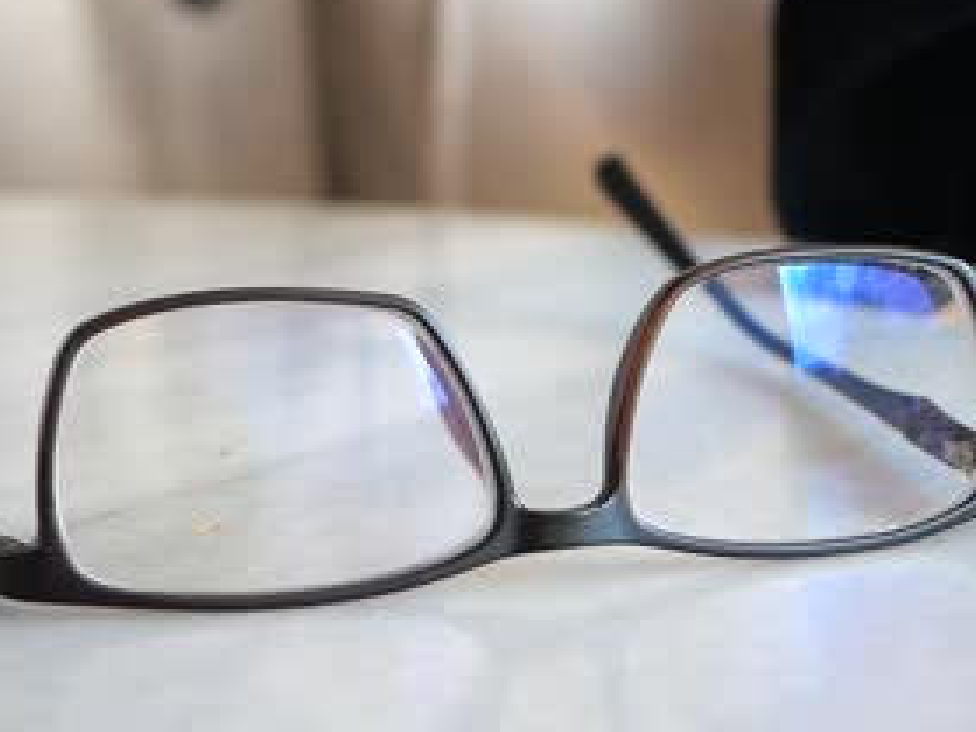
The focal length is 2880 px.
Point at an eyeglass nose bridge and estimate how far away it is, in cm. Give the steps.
Position in the image: (575, 527)
Edge pixels: (515, 534), (634, 520)
Apparent size = √((634 - 515)² + (534 - 520)²) = 120 px
Real size ≈ 1.5 cm
Depth = focal length × real size / apparent size = 2880 × 1.5 / 120 = 36.0 cm
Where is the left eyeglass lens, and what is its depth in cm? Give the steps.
Position in the image: (267, 450)
Edge pixels: (57, 453), (484, 446)
Apparent size = √((484 - 57)² + (453 - 446)²) = 427 px
Real size ≈ 6.0 cm
Depth = focal length × real size / apparent size = 2880 × 6.0 / 427 = 40.5 cm
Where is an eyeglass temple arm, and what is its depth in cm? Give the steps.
Position in the image: (820, 369)
Edge pixels: (596, 176), (970, 471)
Apparent size = √((970 - 596)² + (471 - 176)²) = 476 px
Real size ≈ 6.7 cm
Depth = focal length × real size / apparent size = 2880 × 6.7 / 476 = 40.5 cm
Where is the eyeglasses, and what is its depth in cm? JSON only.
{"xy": [425, 464], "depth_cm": 39.9}
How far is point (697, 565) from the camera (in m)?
0.363
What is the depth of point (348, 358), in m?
0.457
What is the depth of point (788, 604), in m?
0.349
